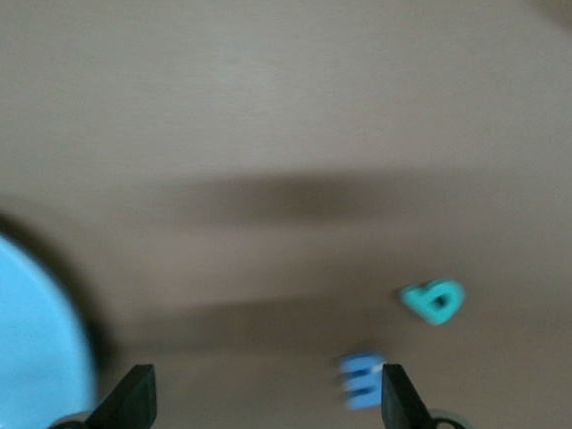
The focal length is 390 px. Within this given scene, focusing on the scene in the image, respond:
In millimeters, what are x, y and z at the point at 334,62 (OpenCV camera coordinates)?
(26, -83, 211)

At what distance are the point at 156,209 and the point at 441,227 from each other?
0.17 meters

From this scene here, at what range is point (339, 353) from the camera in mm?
244

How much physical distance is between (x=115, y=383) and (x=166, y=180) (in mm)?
136

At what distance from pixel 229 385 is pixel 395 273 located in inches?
5.07

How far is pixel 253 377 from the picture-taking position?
246 millimetres

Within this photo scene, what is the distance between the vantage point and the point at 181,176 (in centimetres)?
22.1

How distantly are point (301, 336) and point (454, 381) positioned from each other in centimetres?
10.9

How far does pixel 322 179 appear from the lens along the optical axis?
22.3cm

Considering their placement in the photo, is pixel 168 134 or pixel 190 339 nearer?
pixel 168 134

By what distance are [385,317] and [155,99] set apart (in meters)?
0.19

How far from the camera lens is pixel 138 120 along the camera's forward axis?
0.21m

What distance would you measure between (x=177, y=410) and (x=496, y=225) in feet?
0.77

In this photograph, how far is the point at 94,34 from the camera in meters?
0.21

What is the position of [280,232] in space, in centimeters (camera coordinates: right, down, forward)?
(-0.3, 1.1, 22.9)

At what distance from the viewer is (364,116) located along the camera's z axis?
217mm

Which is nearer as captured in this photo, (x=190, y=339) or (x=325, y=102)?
(x=325, y=102)

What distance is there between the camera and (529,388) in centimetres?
25.2

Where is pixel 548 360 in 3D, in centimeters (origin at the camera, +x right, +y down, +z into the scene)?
(17.6, 9.8, 24.8)

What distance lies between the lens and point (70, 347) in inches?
8.59
